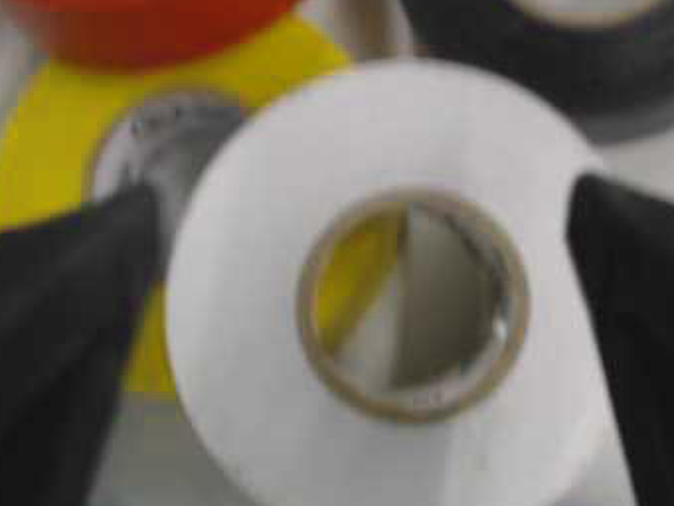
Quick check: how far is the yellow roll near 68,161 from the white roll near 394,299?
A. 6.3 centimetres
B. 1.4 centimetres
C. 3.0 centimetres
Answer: A
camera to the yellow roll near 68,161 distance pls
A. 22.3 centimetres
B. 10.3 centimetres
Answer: A
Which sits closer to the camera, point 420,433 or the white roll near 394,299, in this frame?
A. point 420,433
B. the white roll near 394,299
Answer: A
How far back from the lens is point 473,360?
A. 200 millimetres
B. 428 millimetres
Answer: A
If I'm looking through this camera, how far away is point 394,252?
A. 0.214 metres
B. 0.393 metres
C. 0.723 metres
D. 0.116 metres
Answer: A
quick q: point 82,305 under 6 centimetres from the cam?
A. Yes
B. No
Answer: B
